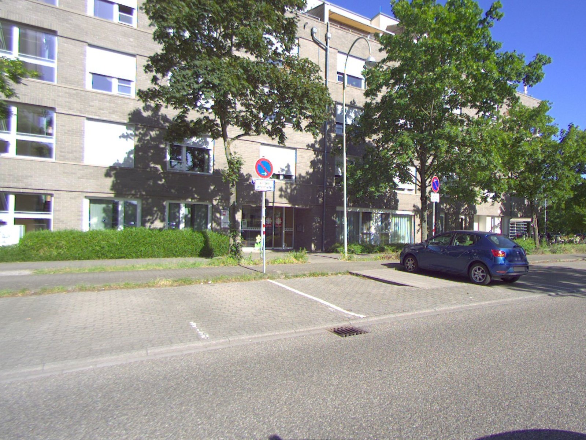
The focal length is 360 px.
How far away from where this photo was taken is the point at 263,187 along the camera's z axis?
10.6 meters

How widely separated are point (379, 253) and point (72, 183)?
495 inches

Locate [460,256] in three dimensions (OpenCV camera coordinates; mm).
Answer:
(4774, 990, 9944)

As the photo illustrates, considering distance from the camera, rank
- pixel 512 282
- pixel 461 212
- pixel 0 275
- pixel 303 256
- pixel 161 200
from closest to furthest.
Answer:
pixel 0 275, pixel 512 282, pixel 303 256, pixel 161 200, pixel 461 212

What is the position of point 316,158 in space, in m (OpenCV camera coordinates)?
(1.34, -3.28, 19.94)

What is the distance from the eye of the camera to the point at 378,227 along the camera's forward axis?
72.8ft

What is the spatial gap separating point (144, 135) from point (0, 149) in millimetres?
4851

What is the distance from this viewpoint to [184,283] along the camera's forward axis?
28.5 ft

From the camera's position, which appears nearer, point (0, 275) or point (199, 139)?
point (0, 275)

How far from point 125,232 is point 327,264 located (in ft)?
23.4

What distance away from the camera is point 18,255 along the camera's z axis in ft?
38.3

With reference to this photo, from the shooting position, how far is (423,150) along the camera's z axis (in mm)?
15283

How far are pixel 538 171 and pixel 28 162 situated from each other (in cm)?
2342

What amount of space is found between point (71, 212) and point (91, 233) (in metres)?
3.14

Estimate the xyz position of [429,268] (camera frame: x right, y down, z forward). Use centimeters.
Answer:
(467, 160, 1203)

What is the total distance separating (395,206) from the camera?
74.7 ft

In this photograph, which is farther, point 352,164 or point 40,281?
point 352,164

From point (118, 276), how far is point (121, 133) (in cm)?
908

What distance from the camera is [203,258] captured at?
11.7 meters

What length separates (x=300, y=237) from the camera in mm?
20750

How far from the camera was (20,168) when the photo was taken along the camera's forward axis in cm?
1416

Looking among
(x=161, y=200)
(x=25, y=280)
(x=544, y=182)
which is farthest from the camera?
(x=544, y=182)

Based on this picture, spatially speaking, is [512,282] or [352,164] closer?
[512,282]
